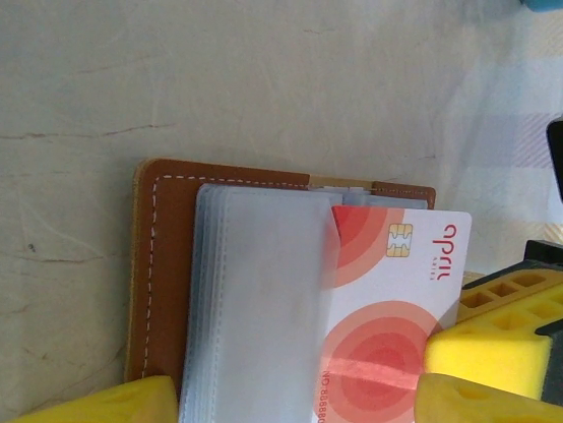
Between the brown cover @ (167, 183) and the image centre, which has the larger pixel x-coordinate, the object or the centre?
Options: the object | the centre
the centre

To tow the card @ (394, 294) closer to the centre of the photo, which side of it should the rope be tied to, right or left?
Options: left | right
left

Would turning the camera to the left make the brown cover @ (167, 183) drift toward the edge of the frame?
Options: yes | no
no

